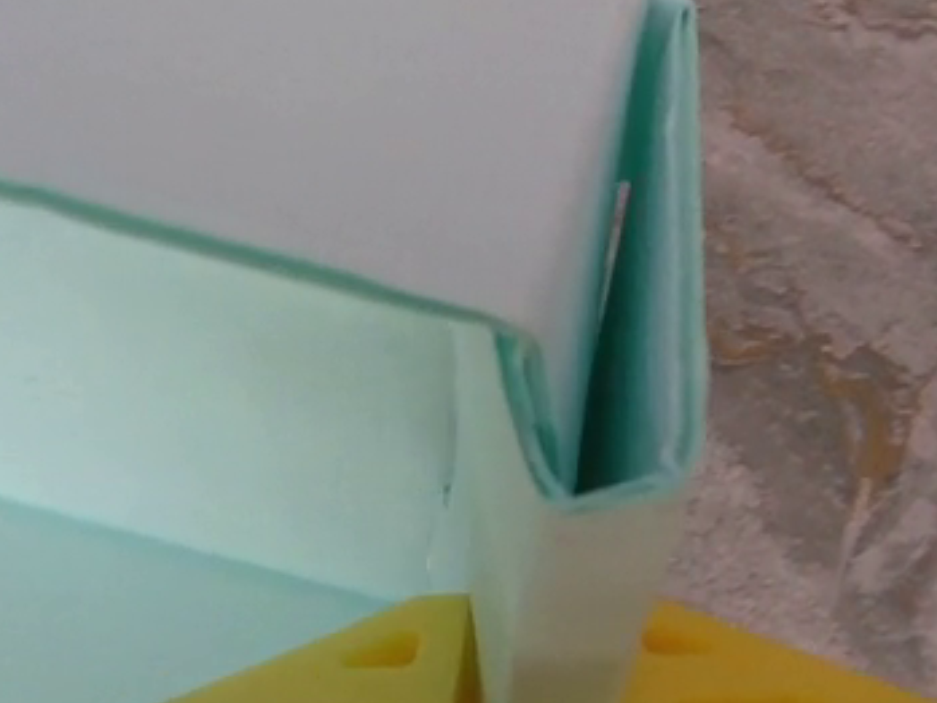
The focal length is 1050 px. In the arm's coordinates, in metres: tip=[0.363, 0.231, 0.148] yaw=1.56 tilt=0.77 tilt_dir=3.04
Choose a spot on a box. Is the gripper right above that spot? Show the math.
Box: at (140, 60)
Spot straight below the gripper: (528, 644)
Gap right in the image ≈ -0.031 m
Gap up in the image ≈ 0.045 m
Image right, in the arm's axes = (cos(yaw), sin(yaw)) = (cos(1.56), sin(1.56)) = (0.011, 1.000)
Image up, in the arm's axes = (-sin(yaw), cos(yaw)) = (-1.000, 0.011)
Move = gap right * image right + gap up * image up = -0.031 * (0.011, 1.000) + 0.045 * (-1.000, 0.011) = (-0.045, -0.031) m
Target = tip + move = (0.363, 0.231) + (-0.045, -0.031) = (0.318, 0.200) m
Length of the move = sqrt((-0.045)^2 + (-0.031)^2) = 0.055 m
Lined up (within 0.02 m)? 0.055 >= 0.02, so no
